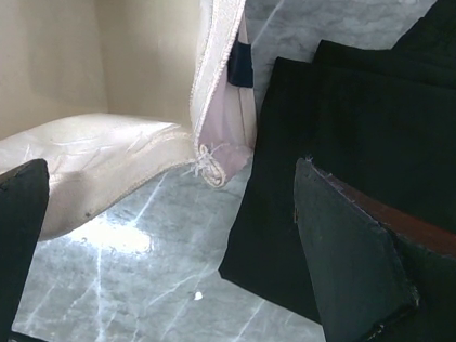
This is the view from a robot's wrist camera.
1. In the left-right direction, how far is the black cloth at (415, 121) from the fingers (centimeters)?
17.6 right
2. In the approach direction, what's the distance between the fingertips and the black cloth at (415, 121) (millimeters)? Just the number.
121
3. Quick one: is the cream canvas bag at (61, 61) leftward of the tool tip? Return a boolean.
True
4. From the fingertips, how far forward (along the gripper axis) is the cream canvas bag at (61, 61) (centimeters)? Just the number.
14.4
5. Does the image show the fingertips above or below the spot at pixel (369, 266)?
Above
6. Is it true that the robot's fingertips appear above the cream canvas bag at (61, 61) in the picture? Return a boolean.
False
